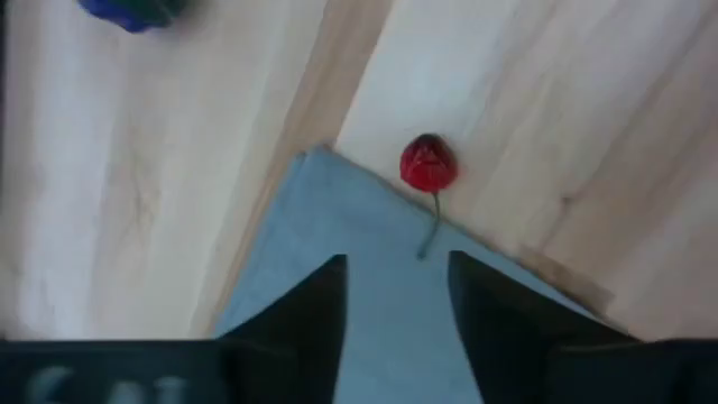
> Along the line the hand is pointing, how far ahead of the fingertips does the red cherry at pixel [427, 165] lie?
Roughly 0.05 m ahead of the tips.
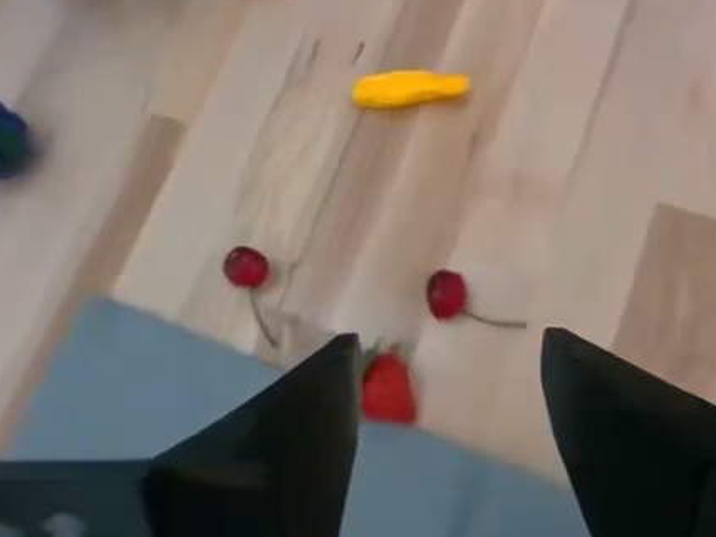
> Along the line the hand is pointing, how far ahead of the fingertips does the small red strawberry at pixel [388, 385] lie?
Roughly 0.12 m ahead of the tips.
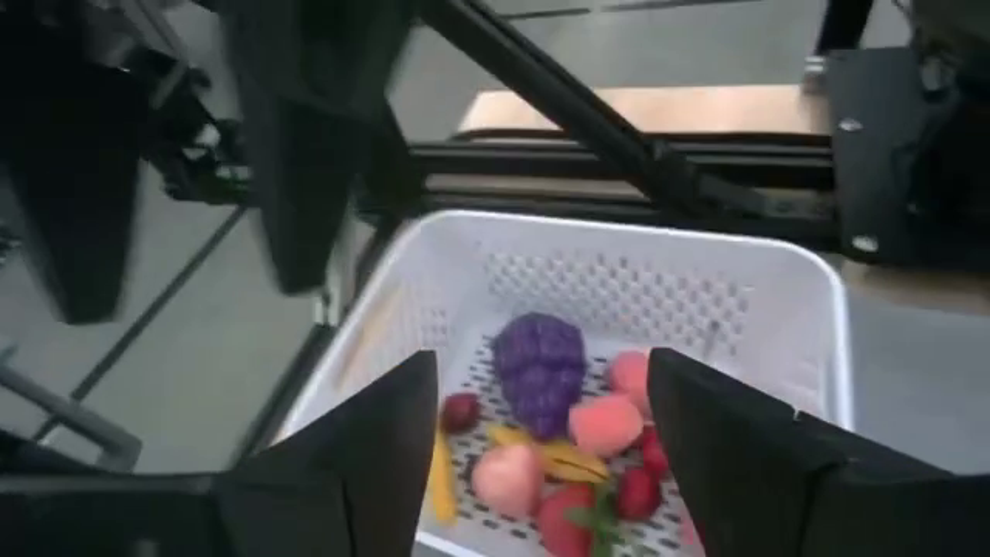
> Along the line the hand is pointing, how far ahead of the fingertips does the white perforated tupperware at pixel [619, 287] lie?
Roughly 0.15 m ahead of the tips.
